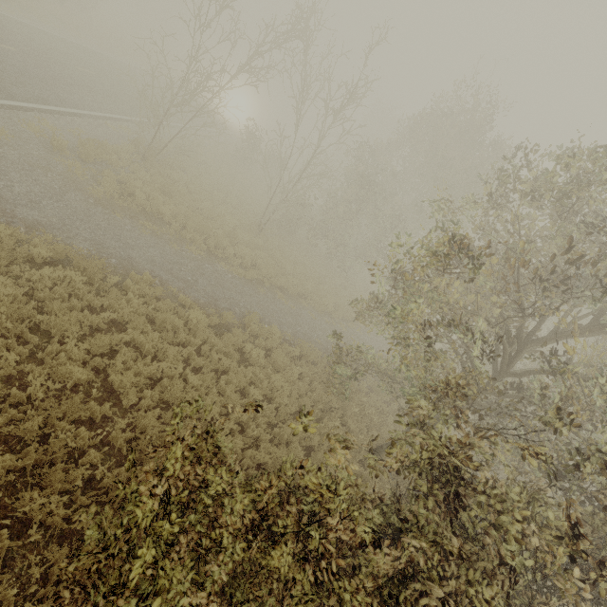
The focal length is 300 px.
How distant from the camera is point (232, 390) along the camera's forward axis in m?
8.84

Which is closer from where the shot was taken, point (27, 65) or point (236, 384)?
point (236, 384)

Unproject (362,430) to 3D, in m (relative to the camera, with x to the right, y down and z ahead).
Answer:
(2.31, 4.92, 11.80)

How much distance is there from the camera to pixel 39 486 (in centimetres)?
505

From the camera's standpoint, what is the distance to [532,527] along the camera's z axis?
379 centimetres

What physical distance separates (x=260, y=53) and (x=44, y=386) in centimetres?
1535

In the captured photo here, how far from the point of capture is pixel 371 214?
19.8 meters

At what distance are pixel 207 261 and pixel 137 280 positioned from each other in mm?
3931

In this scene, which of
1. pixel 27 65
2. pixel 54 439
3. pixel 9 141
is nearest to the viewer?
pixel 54 439

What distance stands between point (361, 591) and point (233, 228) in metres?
16.0

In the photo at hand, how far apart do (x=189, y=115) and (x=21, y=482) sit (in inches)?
1131

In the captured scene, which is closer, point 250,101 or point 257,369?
point 257,369

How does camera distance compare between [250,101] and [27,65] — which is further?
[250,101]

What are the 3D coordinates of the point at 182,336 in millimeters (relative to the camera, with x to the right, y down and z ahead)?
(-3561, 964, 8938)

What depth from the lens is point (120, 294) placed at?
29.0 ft

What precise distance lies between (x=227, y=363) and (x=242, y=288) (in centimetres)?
477

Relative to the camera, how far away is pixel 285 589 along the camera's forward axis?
4203mm

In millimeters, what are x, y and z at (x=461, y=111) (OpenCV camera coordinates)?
(9666, -11756, 18578)

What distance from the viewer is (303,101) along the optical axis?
16.6 m

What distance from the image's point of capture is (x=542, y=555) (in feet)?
12.1

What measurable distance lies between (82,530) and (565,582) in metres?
6.79

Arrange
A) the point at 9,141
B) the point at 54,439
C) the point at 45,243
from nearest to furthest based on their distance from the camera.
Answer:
the point at 54,439 → the point at 45,243 → the point at 9,141

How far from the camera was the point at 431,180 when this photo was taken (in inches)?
757
